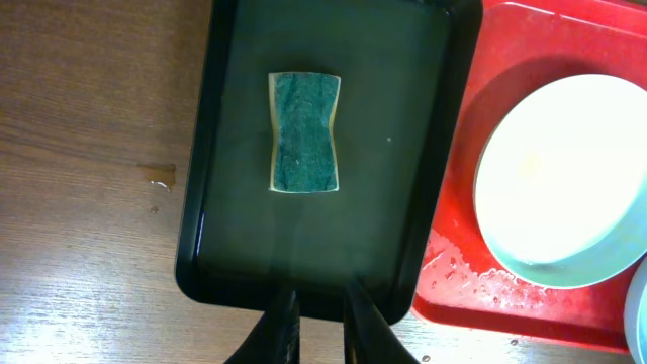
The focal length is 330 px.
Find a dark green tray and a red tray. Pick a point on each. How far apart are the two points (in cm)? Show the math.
Dark green tray: at (266, 239), depth ≈ 28.4 cm
Red tray: at (549, 39), depth ≈ 28.2 cm
Difference across the image ≈ 30.0 cm
Depth difference = 28.4 − 28.2 = 0.2 cm
Total distance = √(difference across the image² + depth difference²) = √(30.0² + 0.2²) = 30.0 cm
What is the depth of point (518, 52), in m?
0.281
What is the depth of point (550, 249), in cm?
31.0
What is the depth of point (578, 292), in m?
0.321
